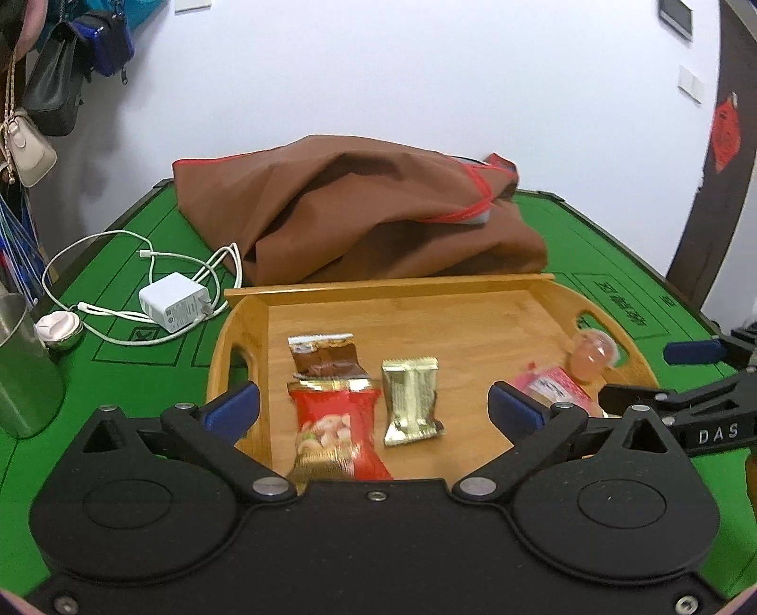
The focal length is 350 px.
If someone looks at this photo as it is, which side, right or left, should they search for the white charger? Format: JSON
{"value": "left"}
From the camera's view, which side of the gold packet at (409, 401) should I push, right or left, to slide it away from the white charger? Format: JSON
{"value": "left"}
